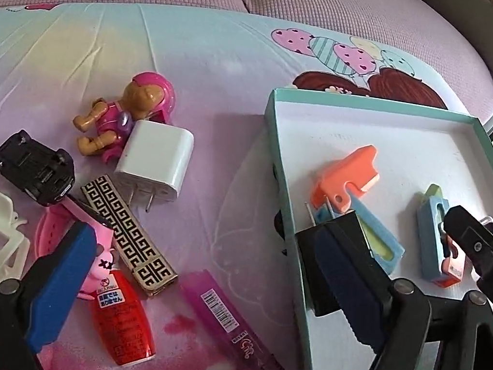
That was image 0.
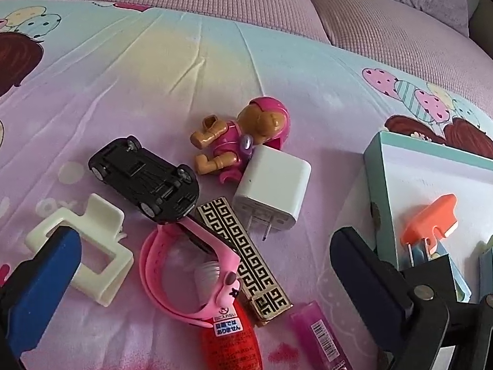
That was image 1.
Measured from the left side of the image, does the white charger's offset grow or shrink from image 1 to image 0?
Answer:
Shrink
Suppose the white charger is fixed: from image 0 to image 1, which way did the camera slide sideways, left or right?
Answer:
Left
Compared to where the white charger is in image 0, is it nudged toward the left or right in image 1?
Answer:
Right
